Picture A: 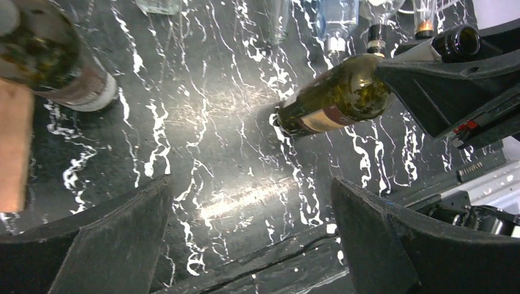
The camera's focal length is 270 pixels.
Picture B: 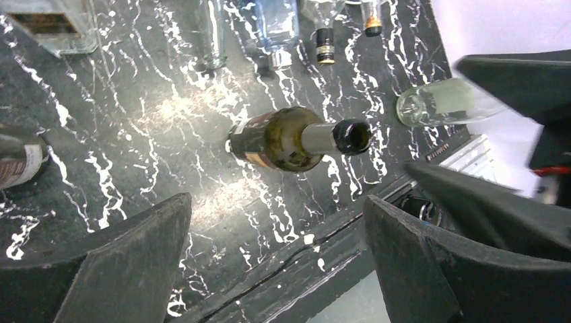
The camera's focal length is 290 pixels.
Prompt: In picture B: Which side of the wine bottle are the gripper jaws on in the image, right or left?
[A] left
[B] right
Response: B

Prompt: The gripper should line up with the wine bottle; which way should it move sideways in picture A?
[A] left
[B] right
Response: B

